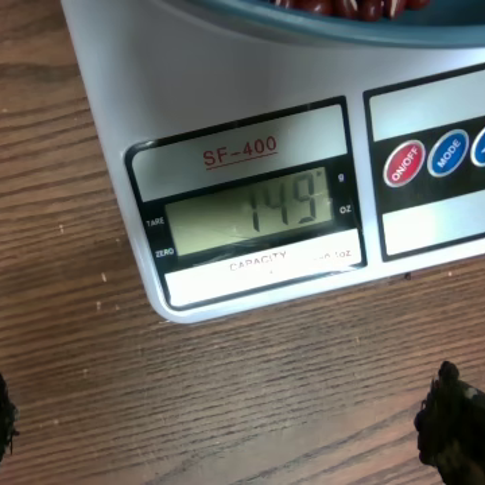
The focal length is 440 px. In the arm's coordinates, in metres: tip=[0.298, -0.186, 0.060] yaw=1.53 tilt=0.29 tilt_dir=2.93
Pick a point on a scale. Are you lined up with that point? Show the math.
Scale: pixel (325, 169)
Where the gripper would land: (215, 316)
Offset right in the image ≈ 0.034 m
Offset up in the image ≈ 0.049 m
Image right, in the arm's axes = (cos(yaw), sin(yaw)) = (cos(1.53), sin(1.53)) = (0.041, 0.999)
Image up, in the arm's axes = (-sin(yaw), cos(yaw)) = (-0.999, 0.041)
Move = offset right × image right + offset up × image up = 0.034 × (0.041, 0.999) + 0.049 × (-0.999, 0.041) = (-0.048, 0.036) m
Target = tip + move = (0.298, -0.186) + (-0.048, 0.036) = (0.250, -0.150) m
Length of the move = √((-0.048)² + 0.036²) = 0.060 m
Lined up (within 0.02 m)? 0.060 ≥ 0.02, so no
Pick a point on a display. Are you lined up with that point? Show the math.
Display: pixel (274, 206)
Where the gripper would land: (215, 316)
Offset right in the image ≈ 0.018 m
Offset up in the image ≈ 0.038 m
Image right, in the arm's axes = (cos(yaw), sin(yaw)) = (cos(1.53), sin(1.53)) = (0.041, 0.999)
Image up, in the arm's axes = (-sin(yaw), cos(yaw)) = (-0.999, 0.041)
Move = offset right × image right + offset up × image up = 0.018 × (0.041, 0.999) + 0.038 × (-0.999, 0.041) = (-0.037, 0.020) m
Target = tip + move = (0.298, -0.186) + (-0.037, 0.020) = (0.261, -0.166) m
Length of the move = √((-0.037)² + 0.020²) = 0.042 m
Lined up (within 0.02 m)? 0.042 ≥ 0.02, so no
